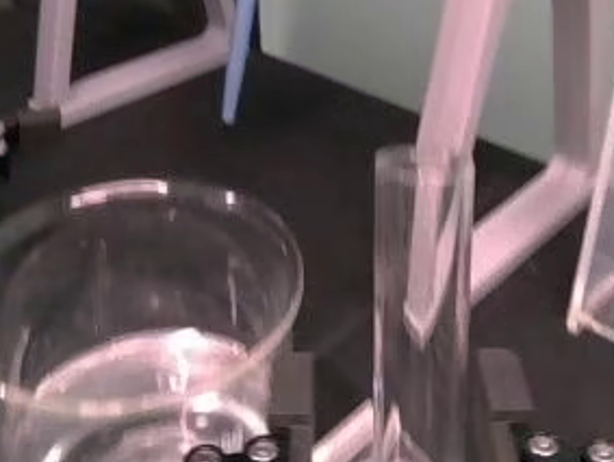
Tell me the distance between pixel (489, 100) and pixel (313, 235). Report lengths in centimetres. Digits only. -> 46.6
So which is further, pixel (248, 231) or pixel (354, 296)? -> pixel (354, 296)
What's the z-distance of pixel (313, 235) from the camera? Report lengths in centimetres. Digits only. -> 46.6
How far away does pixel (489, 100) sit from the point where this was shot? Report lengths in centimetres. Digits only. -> 87.1
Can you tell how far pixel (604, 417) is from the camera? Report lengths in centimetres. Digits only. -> 34.8
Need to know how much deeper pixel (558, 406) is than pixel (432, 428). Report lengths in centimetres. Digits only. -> 20.4
